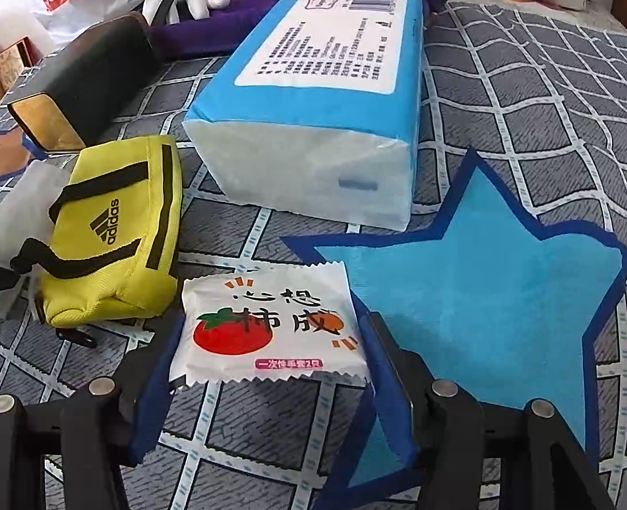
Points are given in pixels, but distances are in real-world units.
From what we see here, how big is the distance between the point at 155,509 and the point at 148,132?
221 mm

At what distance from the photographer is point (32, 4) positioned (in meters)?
0.318

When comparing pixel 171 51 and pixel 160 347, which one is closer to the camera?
pixel 160 347

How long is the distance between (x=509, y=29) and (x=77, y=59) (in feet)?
1.170

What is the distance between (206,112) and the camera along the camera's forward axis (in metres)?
0.125

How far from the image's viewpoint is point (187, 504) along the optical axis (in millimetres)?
101

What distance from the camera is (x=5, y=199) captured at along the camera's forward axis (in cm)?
15.0

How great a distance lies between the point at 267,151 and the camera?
0.128 metres

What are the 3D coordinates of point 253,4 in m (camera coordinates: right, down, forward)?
(-0.057, -0.266, 0.304)

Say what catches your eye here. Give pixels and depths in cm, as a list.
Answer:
- white sachet (271, 326): 10.3 cm
- blue tissue pack (323, 113): 11.3 cm
- blue star (484, 273): 13.2 cm

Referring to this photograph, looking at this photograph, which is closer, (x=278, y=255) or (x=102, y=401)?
(x=102, y=401)

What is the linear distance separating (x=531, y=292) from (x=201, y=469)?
0.468ft

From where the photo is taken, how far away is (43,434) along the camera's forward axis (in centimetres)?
5.5

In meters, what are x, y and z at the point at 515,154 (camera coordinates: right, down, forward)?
(0.111, -0.051, 0.163)

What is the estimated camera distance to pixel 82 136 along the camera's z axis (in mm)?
206

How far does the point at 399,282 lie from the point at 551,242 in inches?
2.84

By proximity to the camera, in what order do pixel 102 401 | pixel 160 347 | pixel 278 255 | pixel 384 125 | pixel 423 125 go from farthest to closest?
pixel 423 125, pixel 278 255, pixel 384 125, pixel 160 347, pixel 102 401

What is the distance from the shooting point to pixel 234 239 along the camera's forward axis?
157 mm
